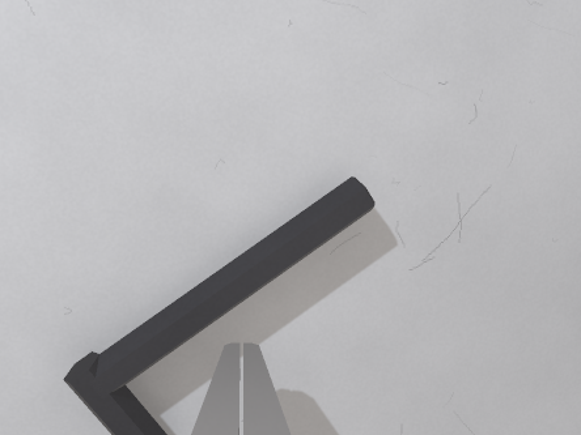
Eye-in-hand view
range to the surface at (522, 8) ... 12.3 centimetres
the surface at (76, 63) → the hex key at (193, 316) length ... 5.6 centimetres
real distance the surface at (314, 227) to the surface at (522, 8) ... 6.8 centimetres
line length the surface at (365, 271) to the surface at (304, 365) ... 2.6 centimetres
